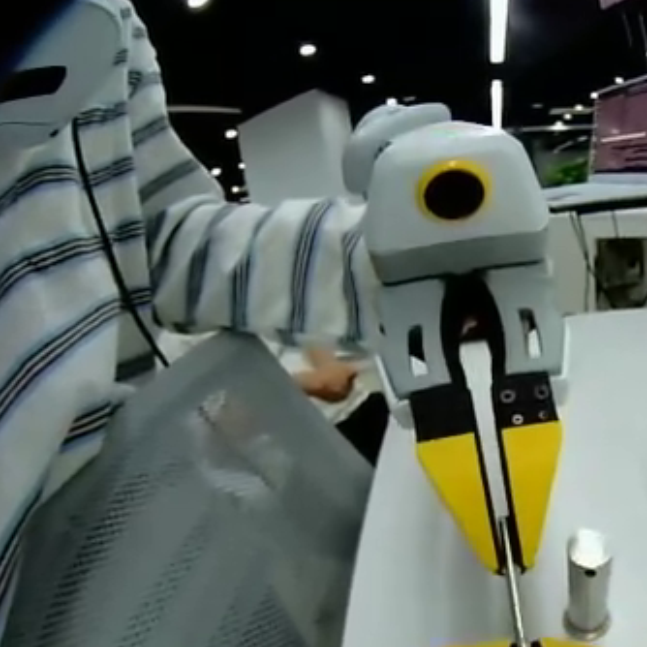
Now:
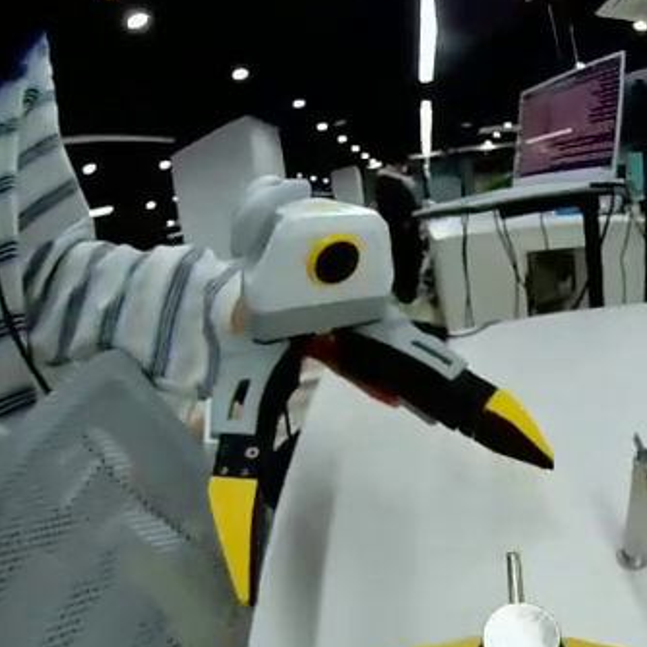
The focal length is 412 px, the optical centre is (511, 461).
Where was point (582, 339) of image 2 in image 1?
[642, 336]
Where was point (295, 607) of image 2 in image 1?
[396, 543]
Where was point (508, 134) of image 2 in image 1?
[579, 116]
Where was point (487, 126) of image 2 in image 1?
[557, 108]
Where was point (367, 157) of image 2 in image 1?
hidden
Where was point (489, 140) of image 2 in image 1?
[559, 121]
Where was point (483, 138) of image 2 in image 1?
[554, 119]
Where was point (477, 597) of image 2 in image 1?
[549, 543]
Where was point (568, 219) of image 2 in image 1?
[638, 211]
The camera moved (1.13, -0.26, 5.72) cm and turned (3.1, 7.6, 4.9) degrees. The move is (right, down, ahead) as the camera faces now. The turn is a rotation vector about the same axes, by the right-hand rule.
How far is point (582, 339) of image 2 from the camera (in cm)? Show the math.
Same point in image 1: (642, 336)
Lens distortion: too large to triangulate
Estimated depth ≈ 43.8 cm
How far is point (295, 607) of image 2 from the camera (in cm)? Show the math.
Same point in image 1: (396, 543)
Lens distortion: too large to triangulate
Estimated depth ≈ 18.9 cm
